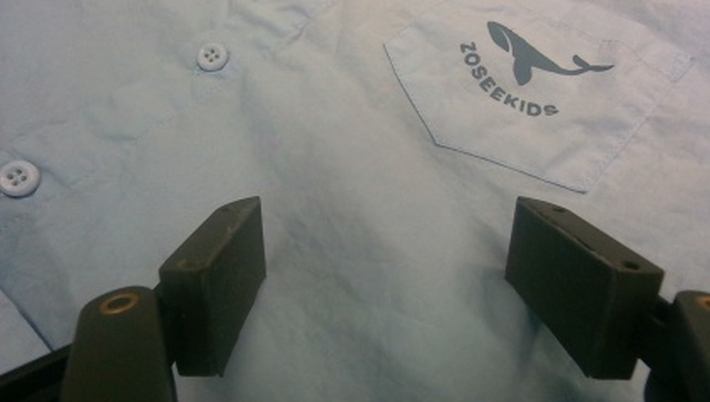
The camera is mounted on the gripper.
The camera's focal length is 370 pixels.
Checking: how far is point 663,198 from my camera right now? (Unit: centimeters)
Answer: I'd estimate 11.9 cm.
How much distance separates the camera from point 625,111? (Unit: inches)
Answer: Around 5.3 in.
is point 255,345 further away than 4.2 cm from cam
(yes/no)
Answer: yes
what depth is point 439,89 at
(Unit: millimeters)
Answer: Close to 136 mm.
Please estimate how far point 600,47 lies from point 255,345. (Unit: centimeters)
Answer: Somewhere around 17.5 cm.
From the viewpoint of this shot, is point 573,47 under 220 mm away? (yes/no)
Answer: yes
